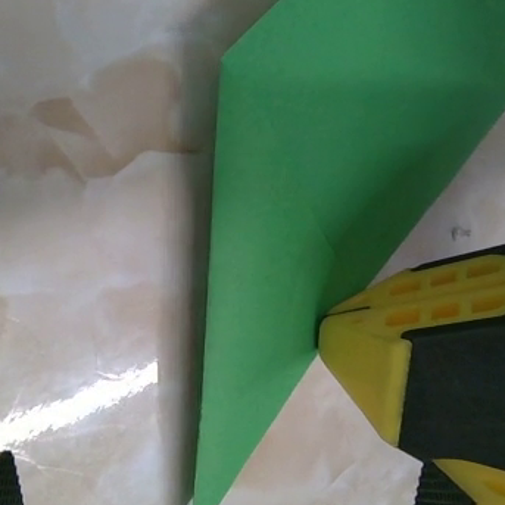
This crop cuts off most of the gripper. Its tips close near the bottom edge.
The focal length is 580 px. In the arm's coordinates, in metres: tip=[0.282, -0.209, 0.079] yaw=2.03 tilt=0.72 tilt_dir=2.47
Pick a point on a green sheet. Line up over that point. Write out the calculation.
Green sheet: at (362, 90)
Spot straight below the gripper: (54, 373)
Offset right in the picture ≈ 0.092 m
Offset up in the picture ≈ 0.074 m
Picture right, in the arm's axes = (cos(yaw), sin(yaw)) = (cos(2.03), sin(2.03)) = (-0.443, 0.896)
Picture up, in the arm's axes = (-sin(yaw), cos(yaw)) = (-0.896, -0.443)
Move = offset right × picture right + offset up × picture up = 0.092 × (-0.443, 0.896) + 0.074 × (-0.896, -0.443) = (-0.107, 0.050) m
Goal = tip + move = (0.282, -0.209) + (-0.107, 0.050) = (0.175, -0.159) m
Length of the move = √((-0.107)² + 0.050²) = 0.118 m
Lined up to begin with (within 0.02 m)? 0.118 ≥ 0.02, so no
